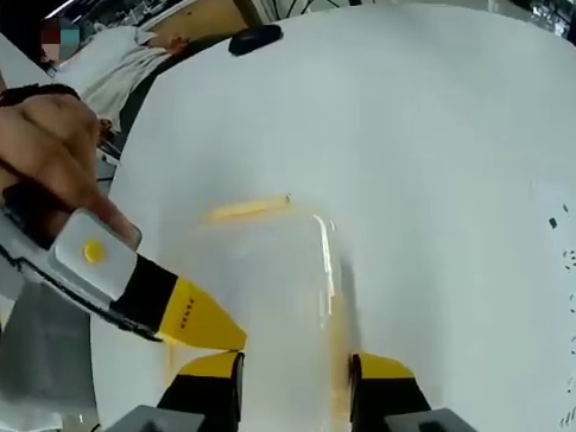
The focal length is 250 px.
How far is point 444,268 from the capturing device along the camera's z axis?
6.56 inches

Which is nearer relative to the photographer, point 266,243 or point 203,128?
point 266,243

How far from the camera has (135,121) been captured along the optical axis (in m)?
0.42

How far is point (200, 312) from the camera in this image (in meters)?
0.09

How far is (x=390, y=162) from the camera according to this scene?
21.5cm

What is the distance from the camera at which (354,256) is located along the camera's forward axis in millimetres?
194

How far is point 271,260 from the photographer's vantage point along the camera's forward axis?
0.703 feet

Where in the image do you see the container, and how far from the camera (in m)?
(284,322), 0.190 m

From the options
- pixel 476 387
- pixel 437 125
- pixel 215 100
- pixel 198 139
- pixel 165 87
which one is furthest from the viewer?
pixel 165 87

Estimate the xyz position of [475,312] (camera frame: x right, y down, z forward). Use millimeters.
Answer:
(147, 73, 144)

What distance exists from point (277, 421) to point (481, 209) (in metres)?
0.25

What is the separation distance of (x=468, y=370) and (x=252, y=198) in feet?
0.82

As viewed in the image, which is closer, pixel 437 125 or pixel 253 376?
pixel 253 376

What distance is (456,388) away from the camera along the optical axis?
4.93 inches

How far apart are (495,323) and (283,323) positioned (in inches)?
7.04

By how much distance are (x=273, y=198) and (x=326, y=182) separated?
2.01 inches

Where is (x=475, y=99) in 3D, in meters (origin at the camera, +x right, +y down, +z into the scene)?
(0.220, -0.144, 0.211)

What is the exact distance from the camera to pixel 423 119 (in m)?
0.22
